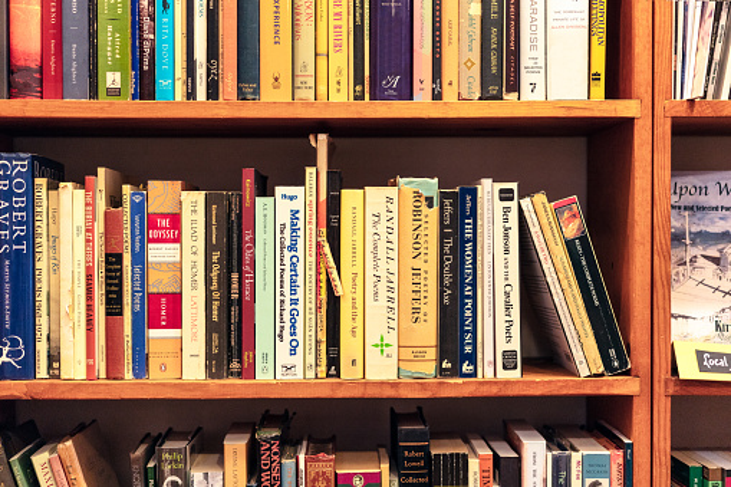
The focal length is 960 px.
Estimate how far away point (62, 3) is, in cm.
104.9
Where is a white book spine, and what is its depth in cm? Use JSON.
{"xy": [507, 280], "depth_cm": 105.5}
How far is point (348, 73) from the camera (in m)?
1.058
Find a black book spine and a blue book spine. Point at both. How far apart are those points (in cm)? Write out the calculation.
Black book spine: at (336, 256), depth ≈ 105.1 cm
Blue book spine: at (467, 280), depth ≈ 105.5 cm
Difference across the image ≈ 14.6 cm
Depth difference = 105.5 - 105.1 = 0.4 cm
Total distance = √(difference across the image² + depth difference²) = √(14.6² + 0.4²) = 14.6 cm
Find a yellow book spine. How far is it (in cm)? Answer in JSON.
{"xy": [352, 285], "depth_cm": 104.7}
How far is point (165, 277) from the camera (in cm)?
104.8
